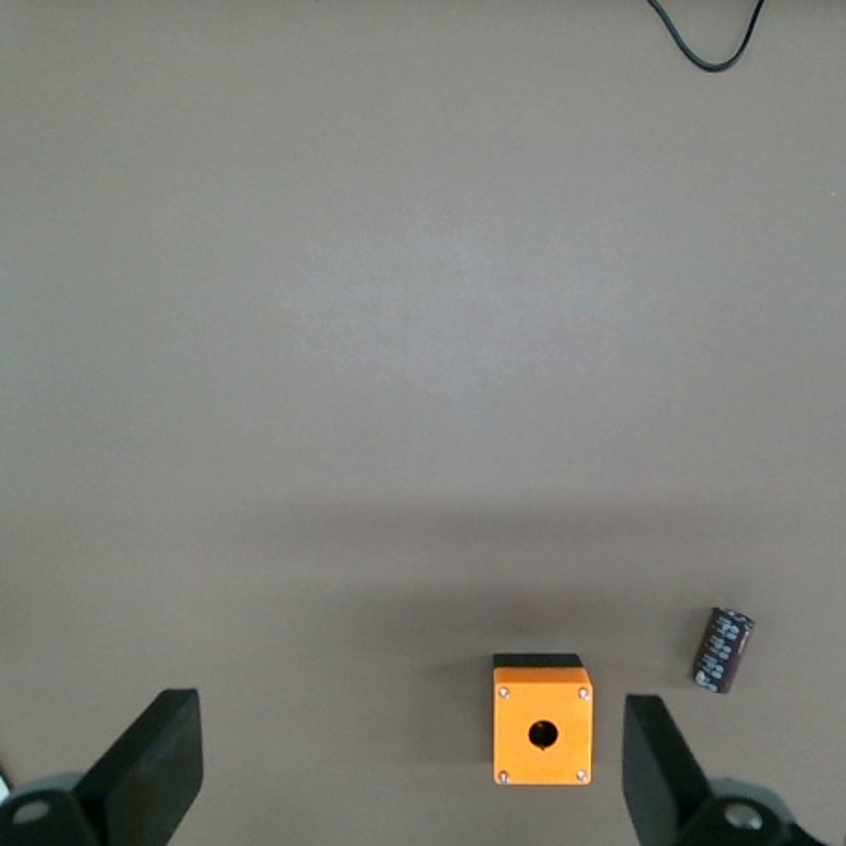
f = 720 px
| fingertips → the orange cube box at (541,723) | 41.2 cm |
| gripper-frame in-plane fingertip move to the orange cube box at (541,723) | right by 7.0 cm / down by 19.0 cm |
